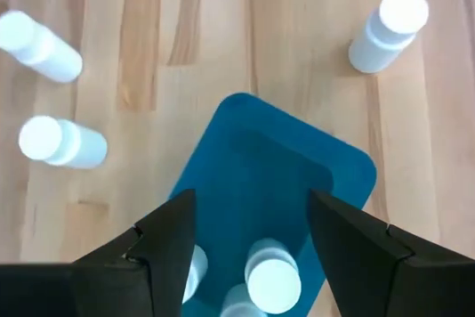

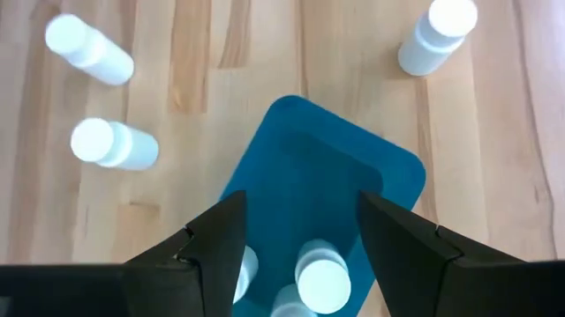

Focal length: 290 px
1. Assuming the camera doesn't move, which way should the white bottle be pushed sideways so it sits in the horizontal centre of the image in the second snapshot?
Right.
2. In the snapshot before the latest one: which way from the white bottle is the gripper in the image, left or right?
Right.
